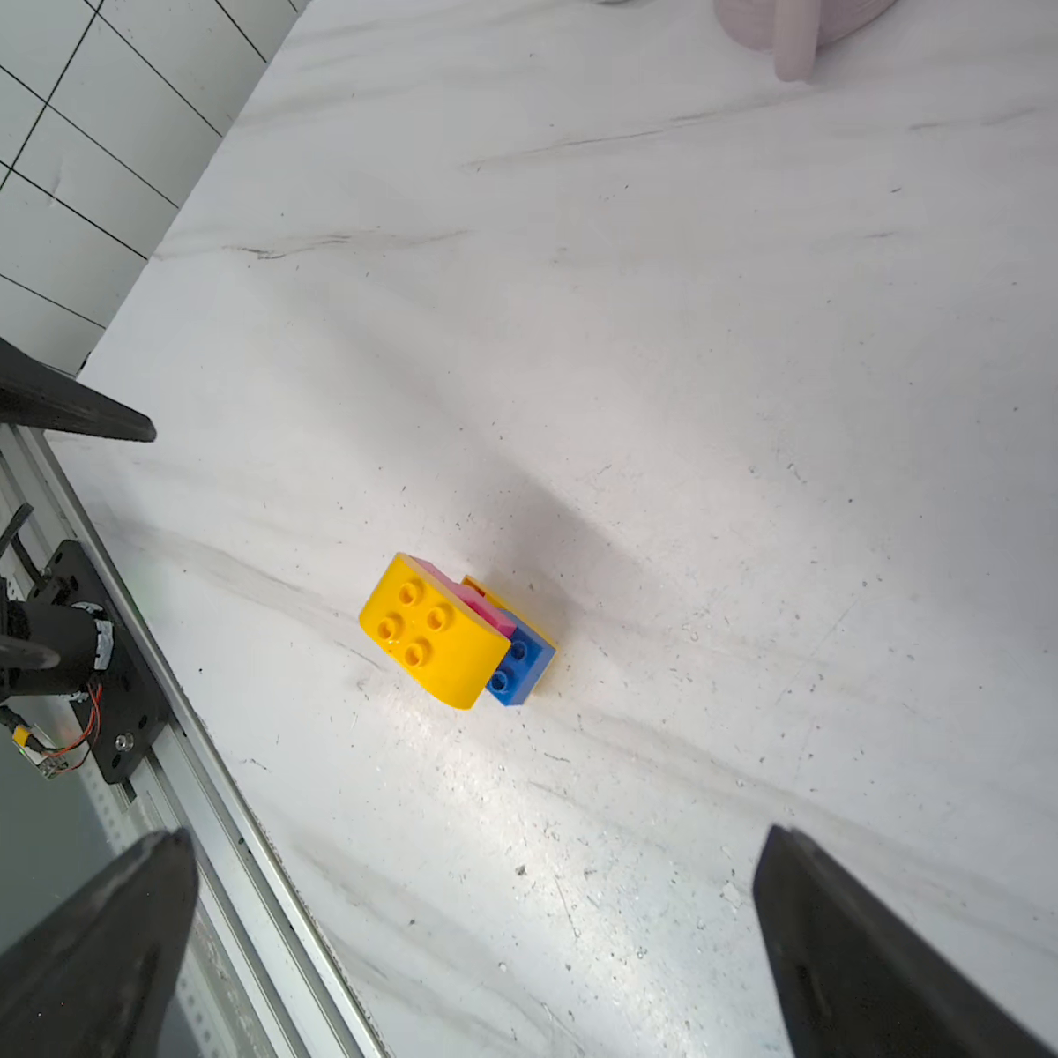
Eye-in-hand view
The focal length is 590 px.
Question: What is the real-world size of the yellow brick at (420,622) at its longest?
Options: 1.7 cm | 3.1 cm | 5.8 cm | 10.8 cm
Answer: 5.8 cm

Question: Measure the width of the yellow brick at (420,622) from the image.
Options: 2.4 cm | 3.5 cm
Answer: 3.5 cm

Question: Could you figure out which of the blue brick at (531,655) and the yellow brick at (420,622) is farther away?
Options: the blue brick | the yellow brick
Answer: the blue brick

